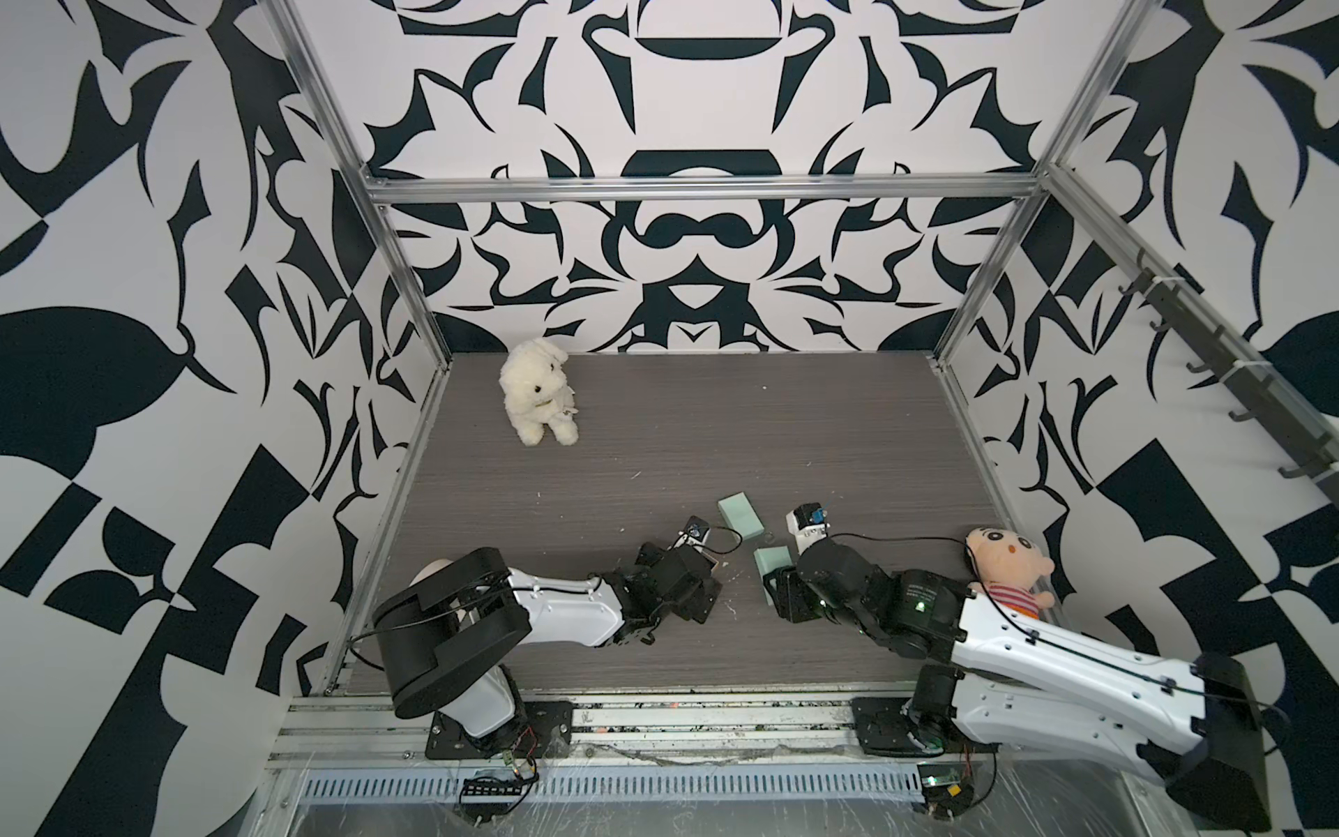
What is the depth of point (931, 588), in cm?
54.9
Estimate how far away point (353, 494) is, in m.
0.944
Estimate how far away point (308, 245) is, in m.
0.836
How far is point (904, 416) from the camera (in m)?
1.125
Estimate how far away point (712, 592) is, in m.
0.811
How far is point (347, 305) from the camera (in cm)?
92.0
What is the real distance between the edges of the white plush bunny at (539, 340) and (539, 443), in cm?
22.3
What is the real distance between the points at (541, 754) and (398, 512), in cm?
53.7
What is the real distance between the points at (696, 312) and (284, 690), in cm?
97.0
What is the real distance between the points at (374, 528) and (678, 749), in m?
0.685
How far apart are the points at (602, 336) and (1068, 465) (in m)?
0.941
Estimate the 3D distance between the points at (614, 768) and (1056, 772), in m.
0.607
